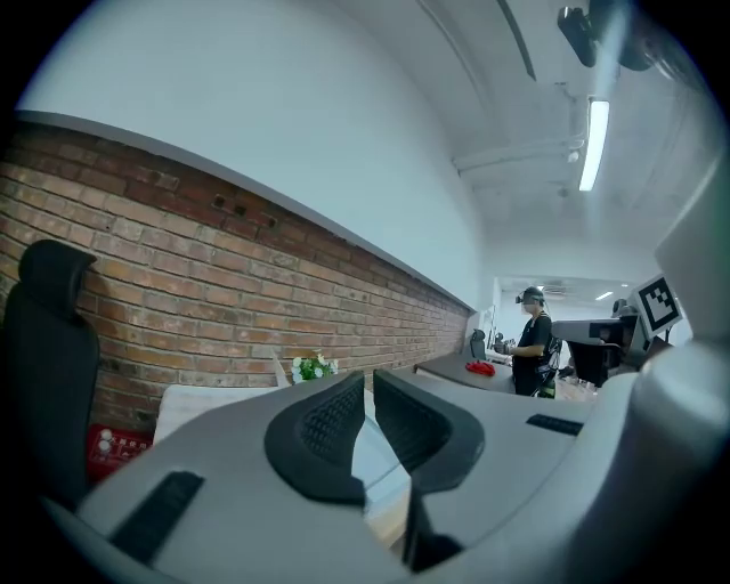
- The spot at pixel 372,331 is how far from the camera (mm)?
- Approximately 966 millimeters.
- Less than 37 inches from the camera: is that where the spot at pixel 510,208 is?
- No.
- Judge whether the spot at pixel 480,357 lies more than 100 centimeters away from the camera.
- Yes.
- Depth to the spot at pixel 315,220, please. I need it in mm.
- It's about 594 millimeters away.
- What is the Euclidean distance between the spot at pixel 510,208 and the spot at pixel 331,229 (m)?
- I get 3.080 meters.
